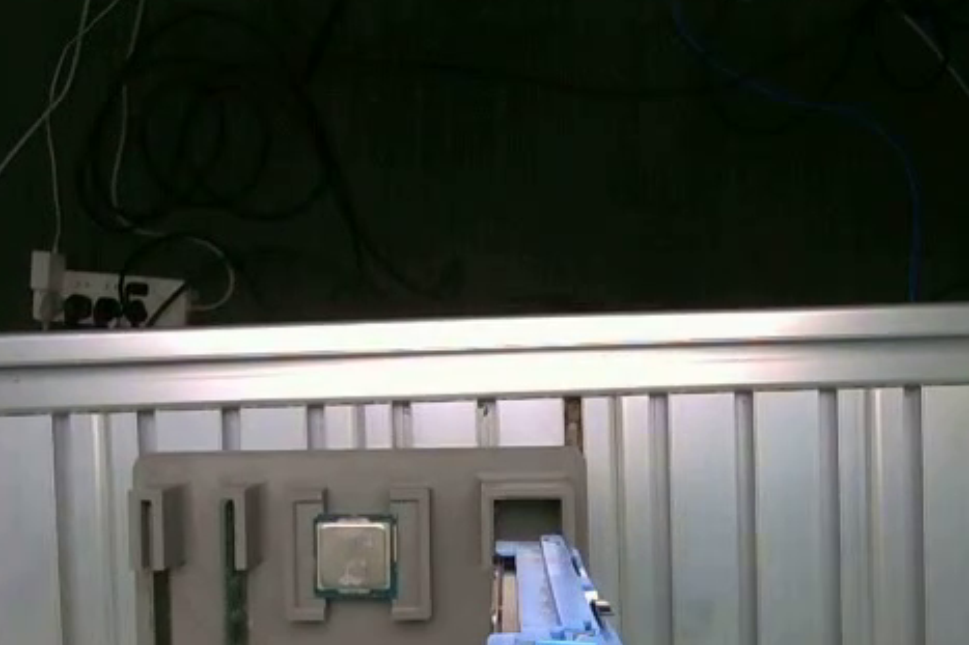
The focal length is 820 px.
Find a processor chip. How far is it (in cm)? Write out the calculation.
Position in the image: (355, 544)
Edges: (316, 555), (395, 555)
Size in the image = 395 - 316 = 79 px
True size: about 3.5 cm
Depth = focal length * true size / size in the image = 820 * 3.5 / 79 = 36.3 cm
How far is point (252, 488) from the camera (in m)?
0.361
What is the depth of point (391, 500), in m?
0.366
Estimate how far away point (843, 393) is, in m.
0.384
